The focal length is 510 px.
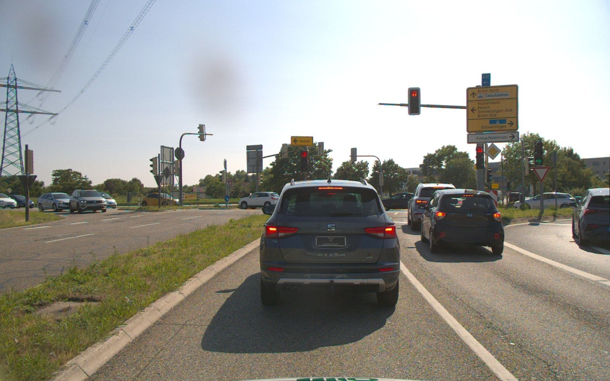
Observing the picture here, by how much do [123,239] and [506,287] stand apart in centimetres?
1072

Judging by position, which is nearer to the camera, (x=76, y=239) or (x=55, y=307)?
(x=55, y=307)

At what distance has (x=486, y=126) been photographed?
26268mm

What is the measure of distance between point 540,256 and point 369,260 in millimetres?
7220

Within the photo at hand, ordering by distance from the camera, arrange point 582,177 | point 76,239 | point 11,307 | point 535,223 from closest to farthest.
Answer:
point 11,307, point 76,239, point 535,223, point 582,177

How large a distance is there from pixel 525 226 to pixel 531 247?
6964 millimetres

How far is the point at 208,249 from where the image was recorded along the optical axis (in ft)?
35.7

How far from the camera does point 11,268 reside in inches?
368

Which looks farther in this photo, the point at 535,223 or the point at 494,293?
the point at 535,223

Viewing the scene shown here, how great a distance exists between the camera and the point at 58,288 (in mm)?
6848

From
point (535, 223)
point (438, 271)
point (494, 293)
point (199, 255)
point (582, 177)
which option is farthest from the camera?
point (582, 177)

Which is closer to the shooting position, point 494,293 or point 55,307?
point 55,307

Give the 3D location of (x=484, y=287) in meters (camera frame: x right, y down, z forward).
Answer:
(2.68, 1.48, 7.90)

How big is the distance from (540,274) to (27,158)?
24.0m

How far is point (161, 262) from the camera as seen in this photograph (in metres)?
8.62

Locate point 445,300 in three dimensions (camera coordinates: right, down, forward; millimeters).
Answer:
(1832, 1457, 6948)

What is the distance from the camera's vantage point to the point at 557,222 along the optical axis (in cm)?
2151

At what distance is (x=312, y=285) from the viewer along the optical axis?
6.05 m

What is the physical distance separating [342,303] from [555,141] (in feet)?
227

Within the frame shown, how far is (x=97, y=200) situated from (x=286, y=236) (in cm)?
3273

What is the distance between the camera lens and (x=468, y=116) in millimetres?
26610

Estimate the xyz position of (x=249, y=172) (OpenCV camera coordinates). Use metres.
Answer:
(-6.53, -1.50, 55.07)

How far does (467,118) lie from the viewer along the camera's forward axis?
26670 millimetres
